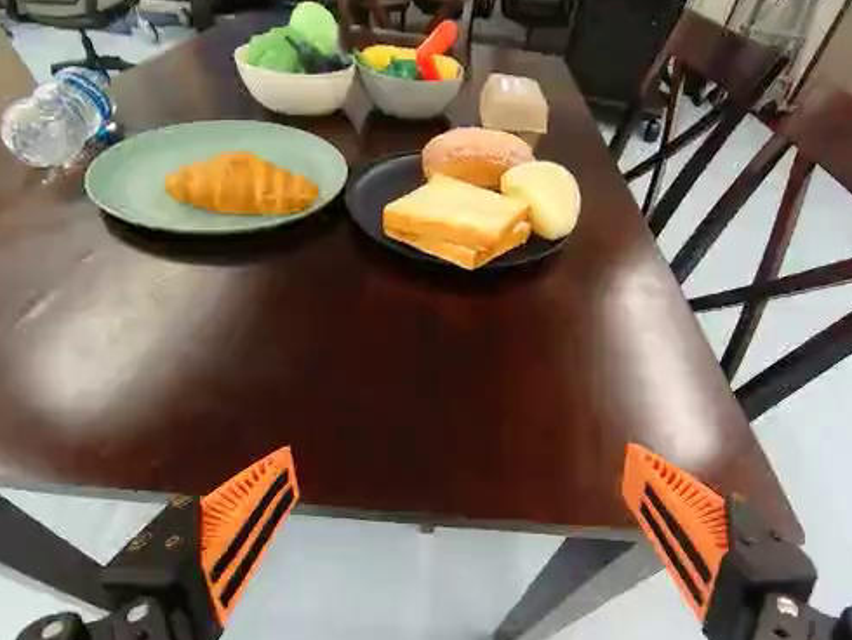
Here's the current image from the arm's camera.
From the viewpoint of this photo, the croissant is 40.2 cm away.
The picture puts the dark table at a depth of 30.4 cm.
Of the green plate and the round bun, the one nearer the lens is the green plate.
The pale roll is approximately 6.4 cm in width.
